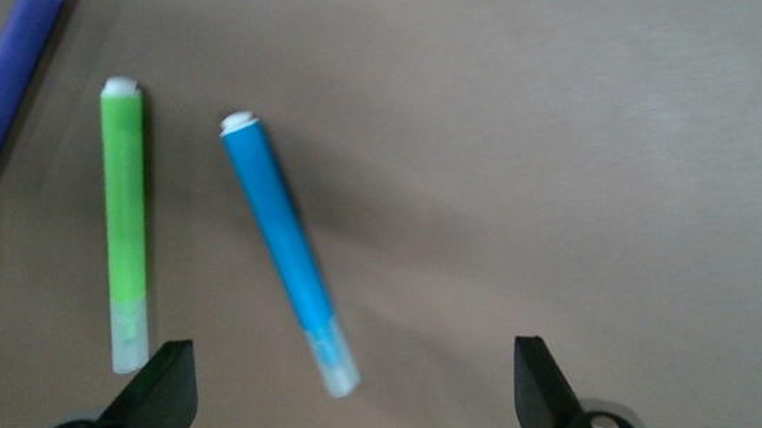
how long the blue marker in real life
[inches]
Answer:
around 5.3 inches
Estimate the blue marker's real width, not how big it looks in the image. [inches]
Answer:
Around 0.6 inches across.
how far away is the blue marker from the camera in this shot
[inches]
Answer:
9.0 inches or so.
